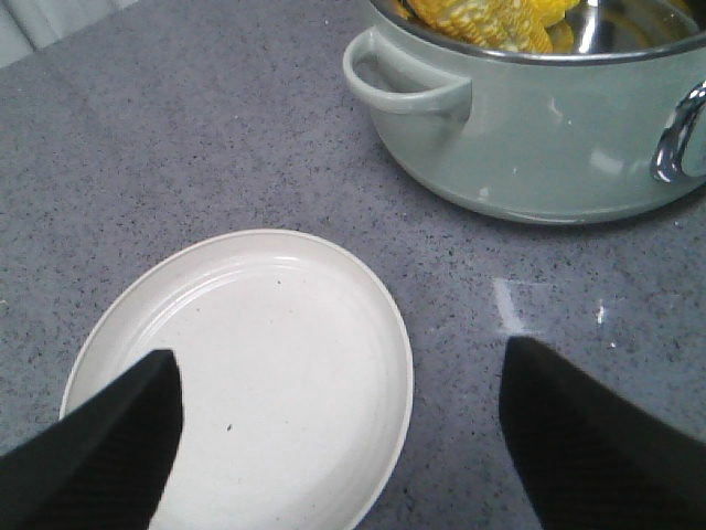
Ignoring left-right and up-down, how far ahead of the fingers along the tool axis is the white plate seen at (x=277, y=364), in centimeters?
16.8 centimeters.
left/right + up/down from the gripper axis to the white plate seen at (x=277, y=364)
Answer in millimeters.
Left by 34 millimeters, down by 112 millimeters.
